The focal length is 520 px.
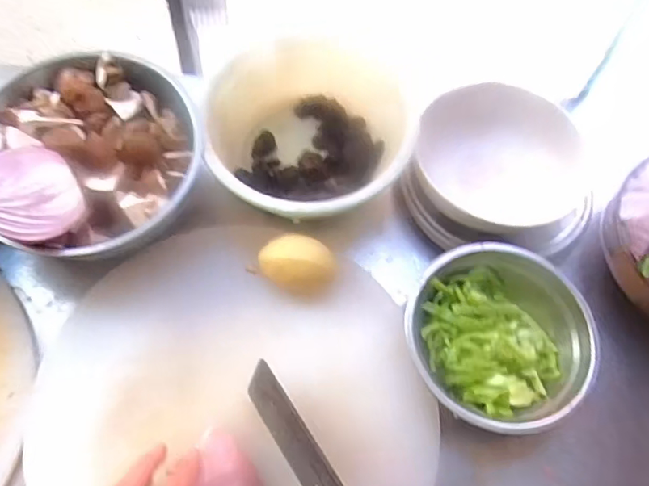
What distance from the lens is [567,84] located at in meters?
0.672

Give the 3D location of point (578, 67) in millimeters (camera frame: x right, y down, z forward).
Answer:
(309, -215, 656)

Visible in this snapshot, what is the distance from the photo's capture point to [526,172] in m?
0.584

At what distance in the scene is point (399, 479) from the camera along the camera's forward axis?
1.540 ft

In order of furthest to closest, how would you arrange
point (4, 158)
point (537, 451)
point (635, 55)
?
1. point (635, 55)
2. point (537, 451)
3. point (4, 158)

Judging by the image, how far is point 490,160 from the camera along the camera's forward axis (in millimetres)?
587

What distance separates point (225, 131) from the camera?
22.23 inches

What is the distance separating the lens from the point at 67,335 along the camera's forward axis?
498 mm

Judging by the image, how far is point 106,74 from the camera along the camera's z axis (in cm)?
53.4

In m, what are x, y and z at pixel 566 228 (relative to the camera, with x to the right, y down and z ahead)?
(0.258, -0.015, 0.576)

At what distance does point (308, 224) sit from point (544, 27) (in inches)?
15.50

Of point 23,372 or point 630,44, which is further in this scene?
point 630,44

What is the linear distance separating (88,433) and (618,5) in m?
0.716

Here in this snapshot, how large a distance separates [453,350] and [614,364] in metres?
0.169

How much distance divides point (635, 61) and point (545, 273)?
1.047 m

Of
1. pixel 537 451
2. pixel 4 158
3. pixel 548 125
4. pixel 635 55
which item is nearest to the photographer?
pixel 4 158

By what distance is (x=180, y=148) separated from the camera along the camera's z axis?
0.556m

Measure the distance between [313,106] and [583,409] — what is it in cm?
42.5

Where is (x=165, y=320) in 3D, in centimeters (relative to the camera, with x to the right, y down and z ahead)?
(-15.9, 7.7, 50.8)

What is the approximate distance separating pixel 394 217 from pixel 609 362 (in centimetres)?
25.6

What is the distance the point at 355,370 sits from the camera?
19.60 inches

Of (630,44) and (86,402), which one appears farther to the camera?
(630,44)

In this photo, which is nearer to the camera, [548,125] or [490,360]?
[490,360]
